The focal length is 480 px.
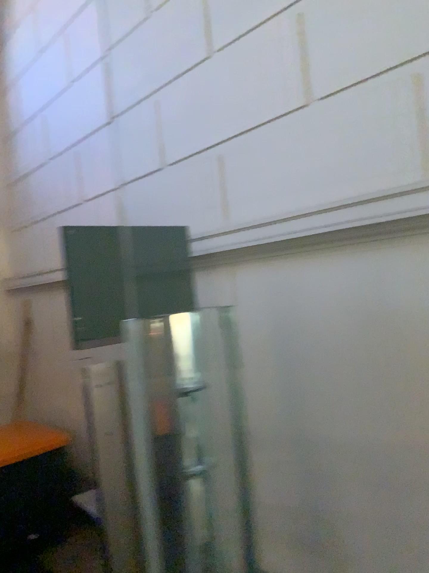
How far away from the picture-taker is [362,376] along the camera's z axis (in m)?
1.71

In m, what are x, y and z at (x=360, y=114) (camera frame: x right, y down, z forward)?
(0.51, -0.58, 1.65)

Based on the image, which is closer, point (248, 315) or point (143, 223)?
point (248, 315)

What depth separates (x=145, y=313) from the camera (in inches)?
79.5

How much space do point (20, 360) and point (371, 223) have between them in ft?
10.3

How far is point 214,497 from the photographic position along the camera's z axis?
2.20 meters

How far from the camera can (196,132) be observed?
7.40 feet

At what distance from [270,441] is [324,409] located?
0.28 metres

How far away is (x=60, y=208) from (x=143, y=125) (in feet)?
3.30

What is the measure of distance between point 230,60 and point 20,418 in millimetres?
3062

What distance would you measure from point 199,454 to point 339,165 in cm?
141

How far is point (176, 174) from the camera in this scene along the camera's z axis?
2359 millimetres

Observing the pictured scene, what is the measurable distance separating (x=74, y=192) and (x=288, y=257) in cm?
175

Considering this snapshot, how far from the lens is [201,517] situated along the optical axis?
2180 millimetres

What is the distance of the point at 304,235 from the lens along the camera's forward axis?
1764 millimetres

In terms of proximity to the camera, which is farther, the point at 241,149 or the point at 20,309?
the point at 20,309

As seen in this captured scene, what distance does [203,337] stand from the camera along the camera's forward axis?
2164 mm

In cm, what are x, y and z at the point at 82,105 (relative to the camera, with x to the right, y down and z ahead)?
(-83, -111, 304)

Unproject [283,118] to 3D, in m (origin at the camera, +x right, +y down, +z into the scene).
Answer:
(0.28, -0.65, 1.92)

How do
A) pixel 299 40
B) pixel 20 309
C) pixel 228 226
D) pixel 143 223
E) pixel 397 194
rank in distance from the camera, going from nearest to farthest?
1. pixel 397 194
2. pixel 299 40
3. pixel 228 226
4. pixel 143 223
5. pixel 20 309

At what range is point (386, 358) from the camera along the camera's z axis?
164cm

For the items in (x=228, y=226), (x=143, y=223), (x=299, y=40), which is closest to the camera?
(x=299, y=40)
